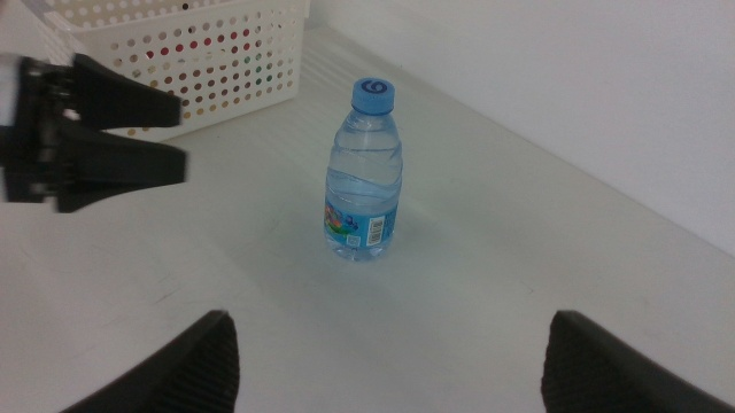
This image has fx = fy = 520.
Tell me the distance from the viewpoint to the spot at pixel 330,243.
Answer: The camera is 468 mm from the spot at pixel 330,243.
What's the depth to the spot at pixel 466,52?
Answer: About 695 mm.
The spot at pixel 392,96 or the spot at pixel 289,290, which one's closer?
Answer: the spot at pixel 392,96
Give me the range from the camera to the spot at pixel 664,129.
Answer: Approximately 545 mm.
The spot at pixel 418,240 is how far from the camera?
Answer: 510 mm.
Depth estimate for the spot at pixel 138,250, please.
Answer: The camera is 458 mm from the spot at pixel 138,250.
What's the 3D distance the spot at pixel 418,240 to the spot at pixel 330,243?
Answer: It's about 94 mm.
